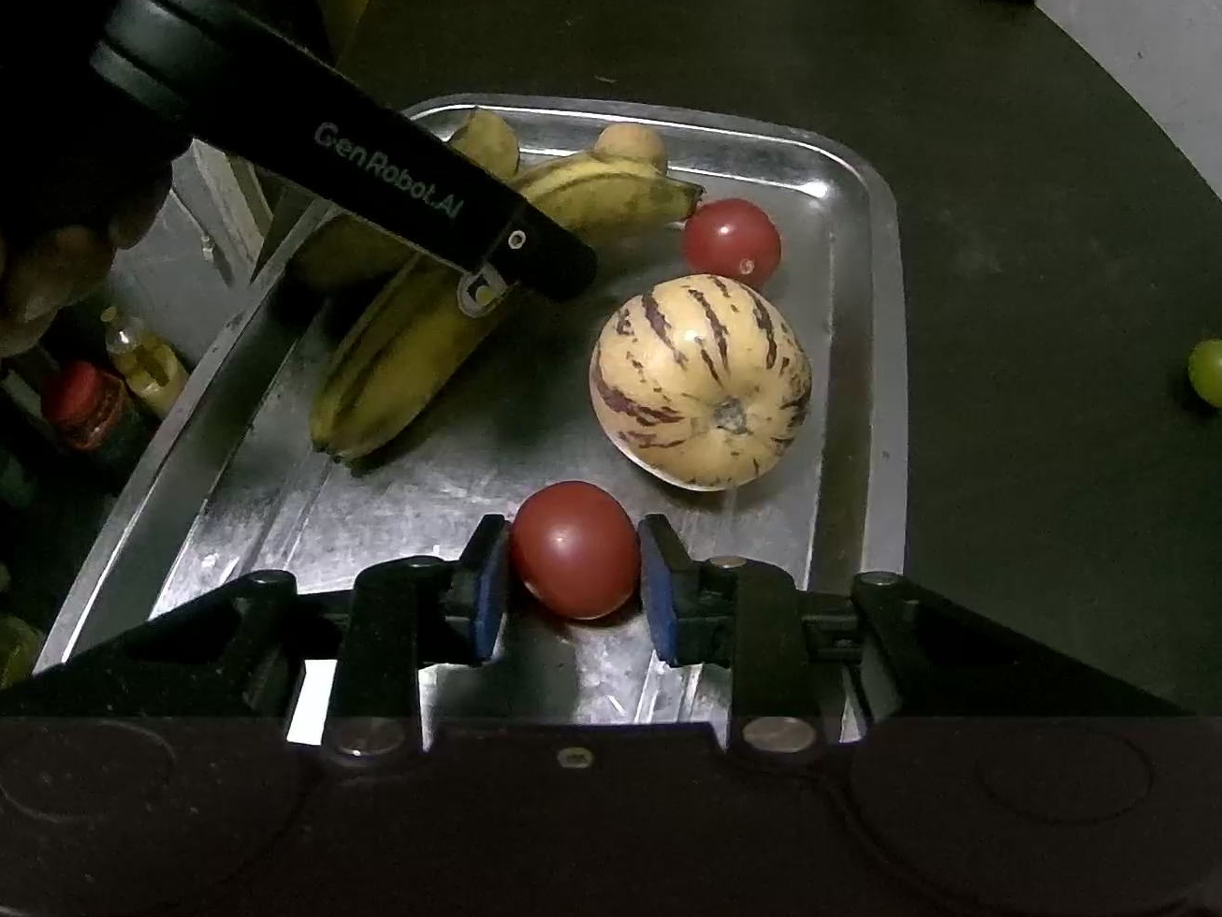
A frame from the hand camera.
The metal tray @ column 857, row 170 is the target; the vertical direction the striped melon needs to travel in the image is up.
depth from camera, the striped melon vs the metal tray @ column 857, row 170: closer
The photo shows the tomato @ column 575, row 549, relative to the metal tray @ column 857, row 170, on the left.
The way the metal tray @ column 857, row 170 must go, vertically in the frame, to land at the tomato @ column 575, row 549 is down.
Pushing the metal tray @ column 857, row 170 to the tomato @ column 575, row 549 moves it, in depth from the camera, closer
